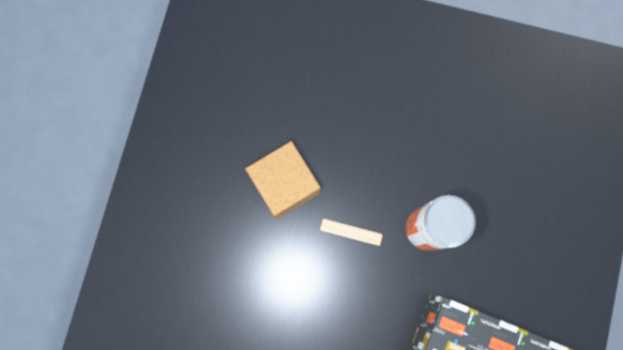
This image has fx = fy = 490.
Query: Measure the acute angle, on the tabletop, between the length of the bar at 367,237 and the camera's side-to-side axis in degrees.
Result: 15
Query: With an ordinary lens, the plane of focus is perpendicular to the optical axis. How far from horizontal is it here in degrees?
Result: 11
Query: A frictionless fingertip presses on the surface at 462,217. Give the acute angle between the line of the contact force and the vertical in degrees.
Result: 0
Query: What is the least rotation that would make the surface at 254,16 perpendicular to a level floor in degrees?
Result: 90
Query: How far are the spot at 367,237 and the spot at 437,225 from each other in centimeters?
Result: 13.8
